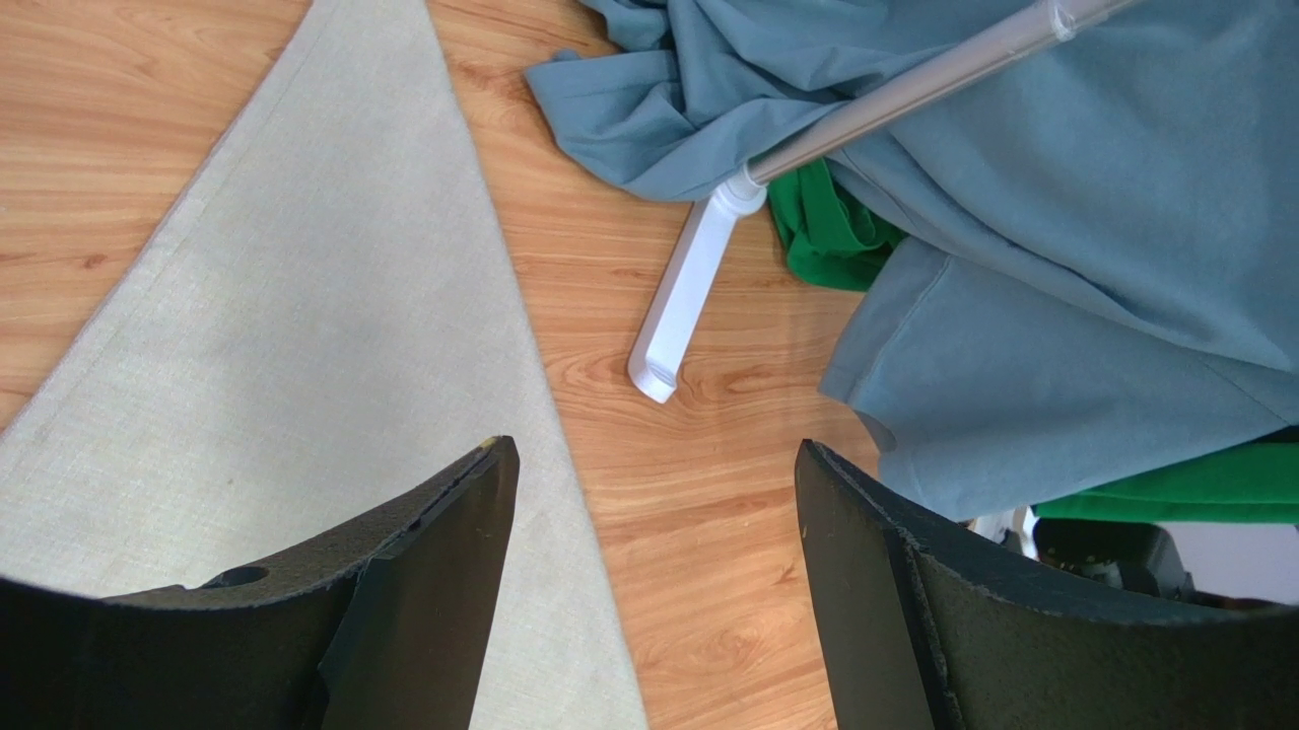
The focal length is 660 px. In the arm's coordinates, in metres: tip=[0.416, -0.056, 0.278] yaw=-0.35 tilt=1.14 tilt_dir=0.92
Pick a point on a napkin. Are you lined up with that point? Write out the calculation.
Napkin: pixel (305, 350)
Where the gripper would land if lowered straight down: (399, 472)
Error right in the image ≈ -0.053 m
Error up in the image ≈ 0.063 m
Image right, in the arm's axes = (cos(yaw), sin(yaw)) = (cos(-0.35), sin(-0.35)) = (0.939, -0.343)
Image up, in the arm's axes = (-sin(yaw), cos(yaw)) = (0.343, 0.939)
Move = error right × image right + error up × image up = -0.053 × (0.939, -0.343) + 0.063 × (0.343, 0.939) = (-0.028, 0.077) m
Goal = tip + move = (0.416, -0.056) + (-0.028, 0.077) = (0.388, 0.021) m
Distance to move = √((-0.028)² + 0.077²) = 0.082 m
Lined up (within 0.02 m)? 0.082 ≥ 0.02, so no
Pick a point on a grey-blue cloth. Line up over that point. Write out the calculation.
Grey-blue cloth: pixel (1067, 228)
Where the gripper would land if lowered straight down: (399, 472)
Error right in the image ≈ 0.272 m
Error up in the image ≈ 0.129 m
Image right, in the arm's axes = (cos(yaw), sin(yaw)) = (cos(-0.35), sin(-0.35)) = (0.939, -0.343)
Image up, in the arm's axes = (-sin(yaw), cos(yaw)) = (0.343, 0.939)
Move = error right × image right + error up × image up = 0.272 × (0.939, -0.343) + 0.129 × (0.343, 0.939) = (0.300, 0.028) m
Goal = tip + move = (0.416, -0.056) + (0.300, 0.028) = (0.716, -0.028) m
Distance to move = √(0.300² + 0.028²) = 0.301 m
Lined up before moving (within 0.02 m)? 0.301 ≥ 0.02, so no
